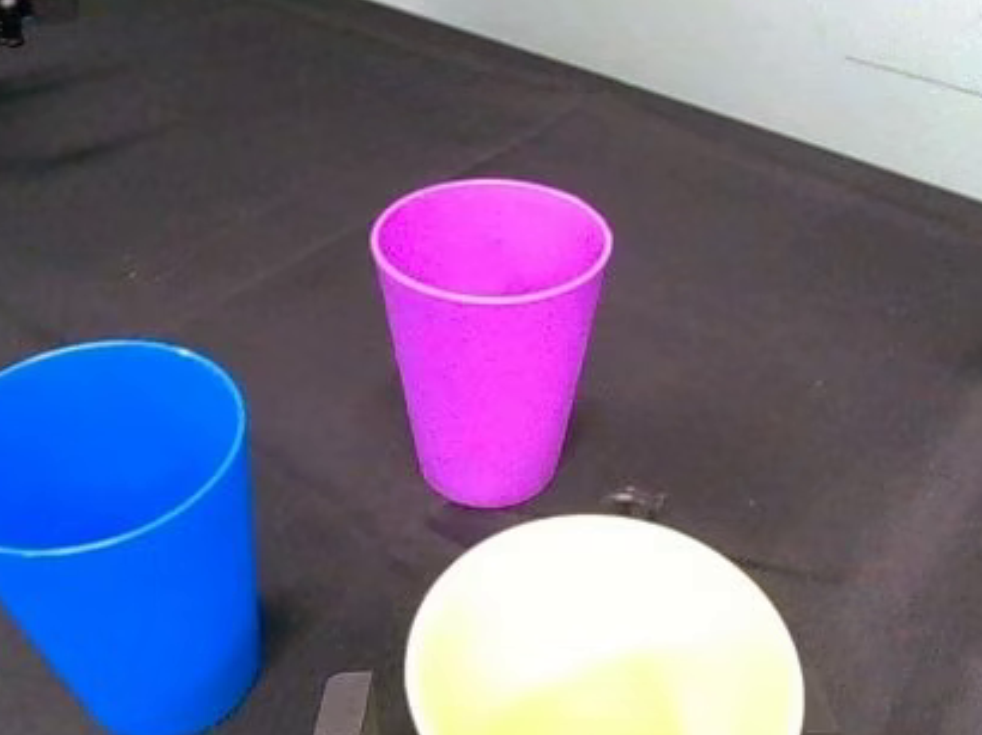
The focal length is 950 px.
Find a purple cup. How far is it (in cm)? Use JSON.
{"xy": [489, 338], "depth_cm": 23.5}
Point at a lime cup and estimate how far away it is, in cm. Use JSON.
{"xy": [602, 652], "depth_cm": 18.9}
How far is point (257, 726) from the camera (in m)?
0.231
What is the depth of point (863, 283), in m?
0.390
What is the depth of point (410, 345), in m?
0.250
